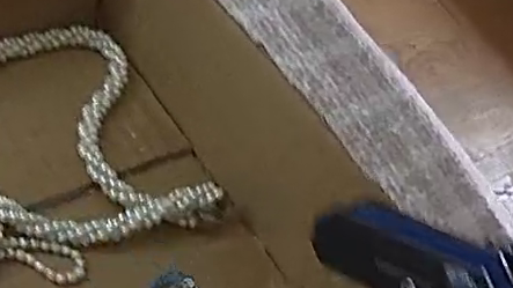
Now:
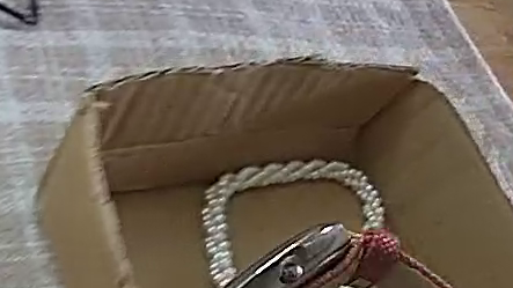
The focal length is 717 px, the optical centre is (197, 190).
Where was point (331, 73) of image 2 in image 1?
out of view
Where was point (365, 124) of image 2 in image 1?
out of view
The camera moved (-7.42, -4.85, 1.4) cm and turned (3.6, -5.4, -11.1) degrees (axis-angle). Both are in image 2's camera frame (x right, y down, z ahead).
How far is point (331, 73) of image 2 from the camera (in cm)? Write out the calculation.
Same point in image 1: out of view, so can't triangulate
Depth by eye ≈ 27.4 cm
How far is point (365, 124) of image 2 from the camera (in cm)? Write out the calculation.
Same point in image 1: out of view, so can't triangulate
Depth by eye ≈ 32.1 cm
